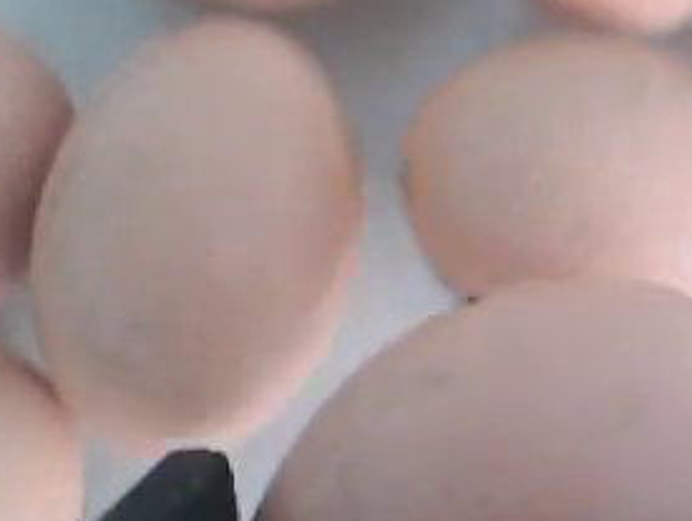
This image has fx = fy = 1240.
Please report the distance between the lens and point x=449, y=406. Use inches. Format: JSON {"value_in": 3.8}
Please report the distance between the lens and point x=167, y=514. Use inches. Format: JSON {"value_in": 3.9}
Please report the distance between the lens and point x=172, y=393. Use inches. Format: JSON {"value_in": 6.1}
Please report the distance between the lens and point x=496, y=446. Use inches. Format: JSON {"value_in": 3.7}
